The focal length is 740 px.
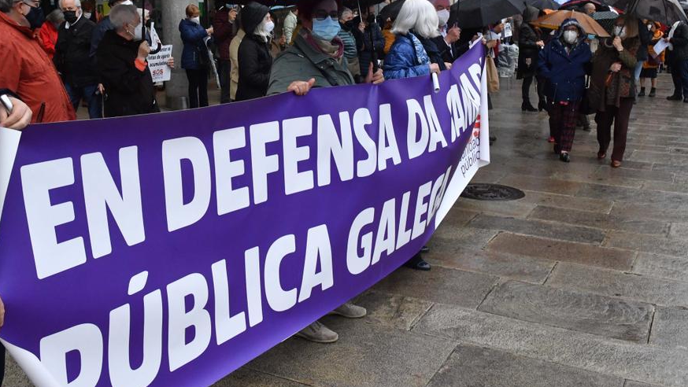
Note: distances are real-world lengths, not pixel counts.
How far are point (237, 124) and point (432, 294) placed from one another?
6.76ft

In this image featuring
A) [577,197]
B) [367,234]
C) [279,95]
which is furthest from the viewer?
[577,197]

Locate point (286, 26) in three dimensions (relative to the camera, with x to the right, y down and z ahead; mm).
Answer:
(-947, -2736, 12064)

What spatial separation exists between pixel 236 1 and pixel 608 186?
206 inches

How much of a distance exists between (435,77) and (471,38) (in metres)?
5.06

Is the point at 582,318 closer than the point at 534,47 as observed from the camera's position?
Yes

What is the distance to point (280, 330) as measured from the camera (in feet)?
11.3

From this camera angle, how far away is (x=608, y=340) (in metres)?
4.01

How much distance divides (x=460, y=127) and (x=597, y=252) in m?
1.41

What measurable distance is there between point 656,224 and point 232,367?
4.42 meters

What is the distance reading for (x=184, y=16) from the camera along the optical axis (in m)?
12.5

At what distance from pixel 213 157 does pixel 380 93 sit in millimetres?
1483

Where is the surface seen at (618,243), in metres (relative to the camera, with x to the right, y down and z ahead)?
(2.08, 0.38, 5.77)

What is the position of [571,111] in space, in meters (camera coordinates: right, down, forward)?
(2.64, -0.96, 8.78)

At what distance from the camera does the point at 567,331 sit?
13.5 ft

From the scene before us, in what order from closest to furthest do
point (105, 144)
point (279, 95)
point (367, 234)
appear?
point (105, 144), point (279, 95), point (367, 234)

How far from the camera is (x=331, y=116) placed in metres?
3.71

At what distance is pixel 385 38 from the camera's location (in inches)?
444

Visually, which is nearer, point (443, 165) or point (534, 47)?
point (443, 165)

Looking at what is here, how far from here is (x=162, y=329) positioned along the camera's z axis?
2.75 metres

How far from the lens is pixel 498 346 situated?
12.8 ft

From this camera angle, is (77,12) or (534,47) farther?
(534,47)

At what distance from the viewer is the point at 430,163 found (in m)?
4.68
